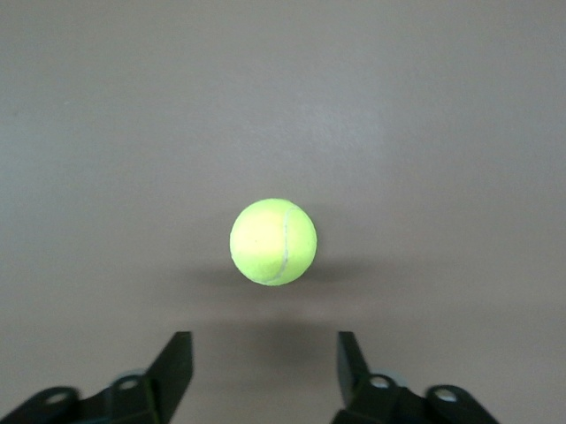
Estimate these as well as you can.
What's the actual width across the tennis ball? 64 millimeters
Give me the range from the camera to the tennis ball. 241 millimeters
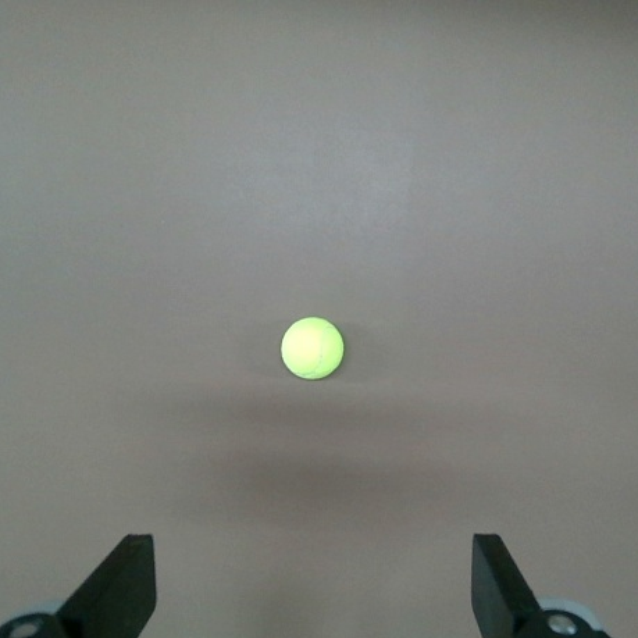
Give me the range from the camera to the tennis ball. 559 millimeters
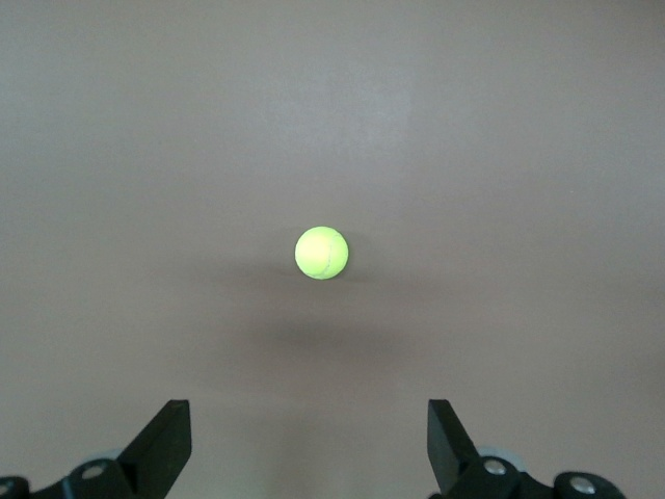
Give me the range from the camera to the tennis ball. 488 millimeters
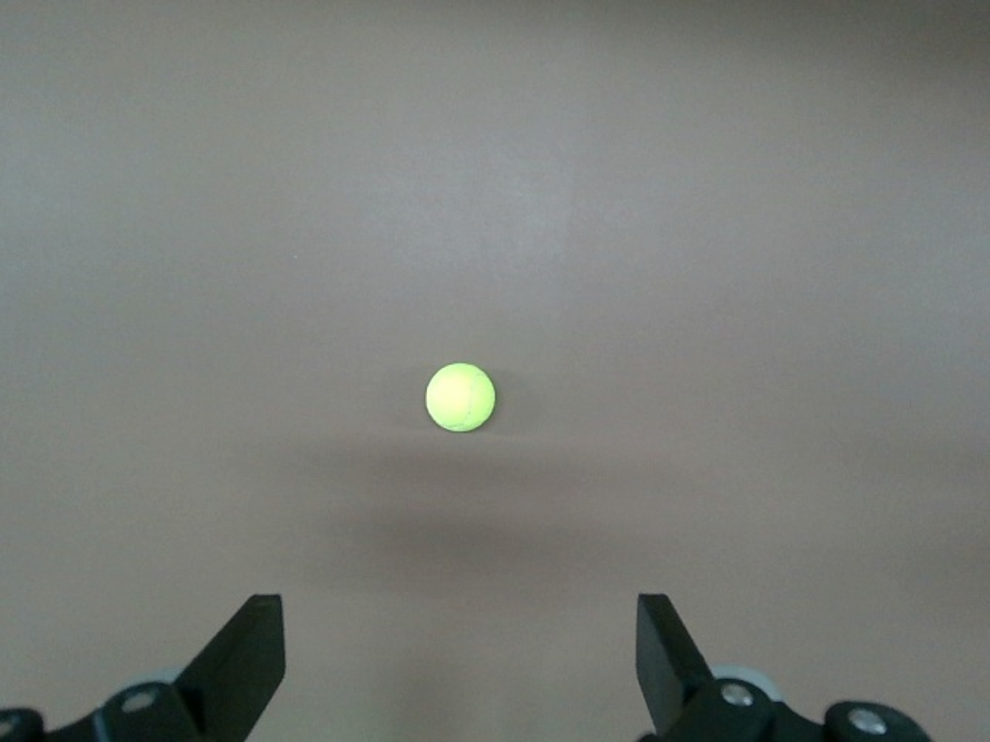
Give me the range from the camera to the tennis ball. 561 millimeters
